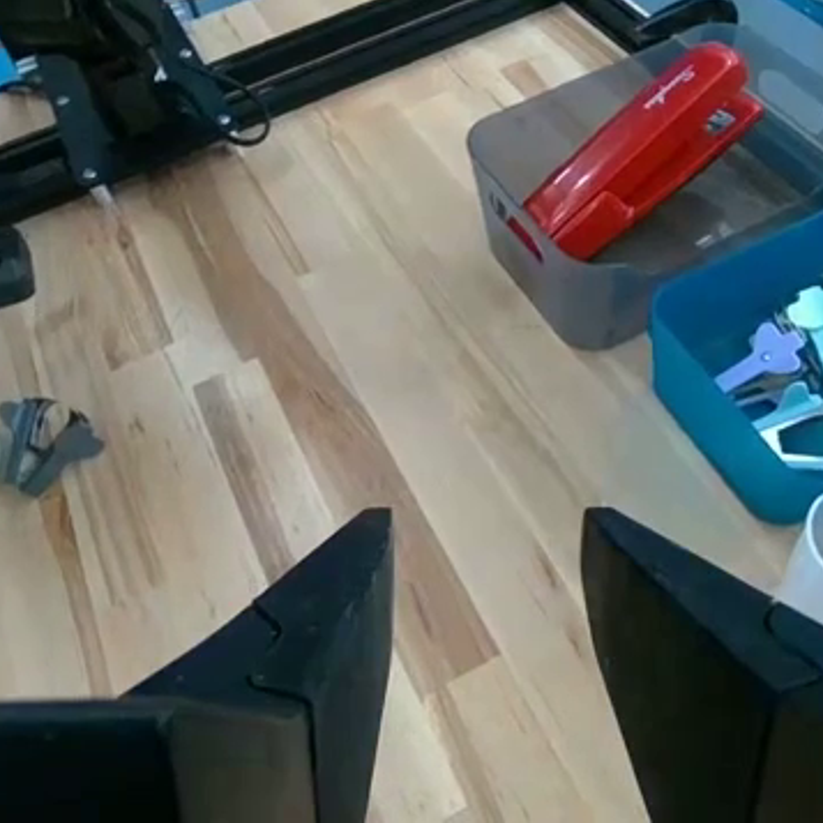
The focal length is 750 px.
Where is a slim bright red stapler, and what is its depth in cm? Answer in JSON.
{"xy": [692, 111], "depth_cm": 42.4}
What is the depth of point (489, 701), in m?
0.341
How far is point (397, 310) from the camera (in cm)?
47.4
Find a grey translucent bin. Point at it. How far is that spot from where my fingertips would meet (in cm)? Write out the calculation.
Where the fingertips would meet: at (499, 533), depth: about 10.9 cm
Grey translucent bin: at (773, 178), depth: about 47.7 cm
Forward = object depth - fingertip depth = 47.7 - 10.9 = 36.8 cm
Right of the fingertips: about 21.3 cm
Down from the fingertips: about -16.6 cm
Straight-line distance = sqrt(forward^2 + right^2 + down^2) = sqrt(36.8^2 + 21.3^2 + (-16.6)^2) = 45.6 cm
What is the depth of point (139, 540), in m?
0.407
